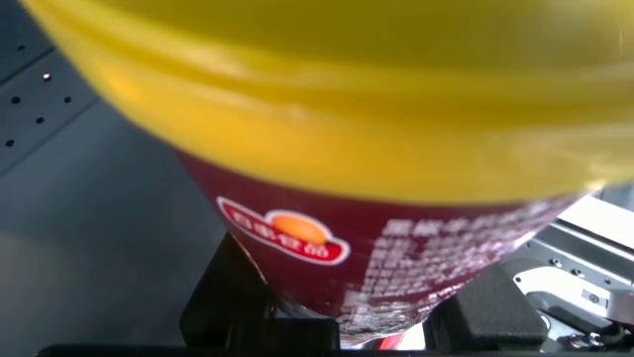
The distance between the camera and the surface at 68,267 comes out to 8.6 inches.
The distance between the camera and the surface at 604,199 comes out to 16.5 inches.
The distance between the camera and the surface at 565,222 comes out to 16.6 inches.
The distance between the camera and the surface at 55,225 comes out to 9.0 inches.
